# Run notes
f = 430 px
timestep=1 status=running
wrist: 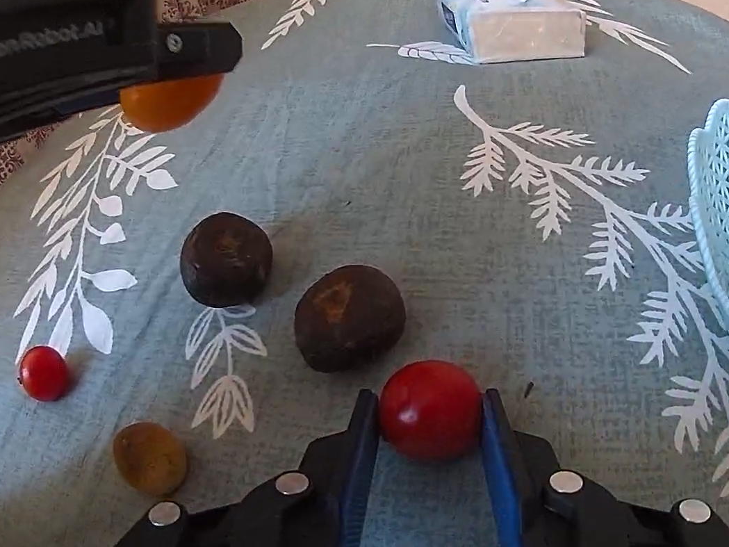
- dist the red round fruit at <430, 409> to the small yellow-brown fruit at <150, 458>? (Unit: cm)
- I'd say 9.4 cm.
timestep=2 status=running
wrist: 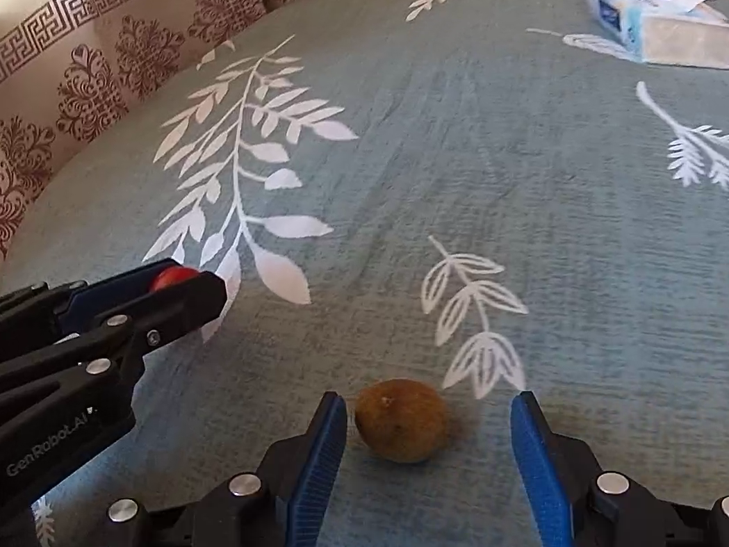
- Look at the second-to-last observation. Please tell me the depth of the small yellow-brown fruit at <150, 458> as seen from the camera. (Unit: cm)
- I'd say 11.2 cm.
